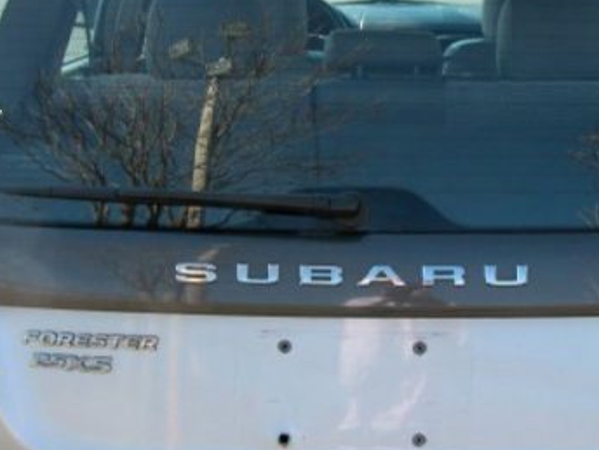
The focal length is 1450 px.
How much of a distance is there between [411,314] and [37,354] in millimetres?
645

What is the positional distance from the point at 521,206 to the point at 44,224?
2.68 feet

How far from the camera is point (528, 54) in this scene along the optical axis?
279 cm

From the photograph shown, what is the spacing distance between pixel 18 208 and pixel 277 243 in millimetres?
464

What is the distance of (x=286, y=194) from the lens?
2474 millimetres

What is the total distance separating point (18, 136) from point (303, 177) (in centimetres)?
53

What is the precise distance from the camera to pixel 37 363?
2.49 m

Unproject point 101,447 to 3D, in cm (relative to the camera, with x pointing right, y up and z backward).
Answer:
(-34, -38, -249)

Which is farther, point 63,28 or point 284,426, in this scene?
point 63,28

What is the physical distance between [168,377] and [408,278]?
0.44 metres

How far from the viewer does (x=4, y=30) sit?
9.07 feet

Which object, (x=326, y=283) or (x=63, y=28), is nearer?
(x=326, y=283)

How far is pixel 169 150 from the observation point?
102 inches

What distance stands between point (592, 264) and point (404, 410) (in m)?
0.40

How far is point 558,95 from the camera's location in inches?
105

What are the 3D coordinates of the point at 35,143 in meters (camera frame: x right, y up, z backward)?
(-0.47, 0.14, -2.61)

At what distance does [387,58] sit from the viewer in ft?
8.96

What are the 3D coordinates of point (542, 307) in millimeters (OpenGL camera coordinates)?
(401, -137, -2391)

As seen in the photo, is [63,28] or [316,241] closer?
[316,241]

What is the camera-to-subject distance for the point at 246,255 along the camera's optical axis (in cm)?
243

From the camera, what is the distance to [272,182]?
2.50 metres
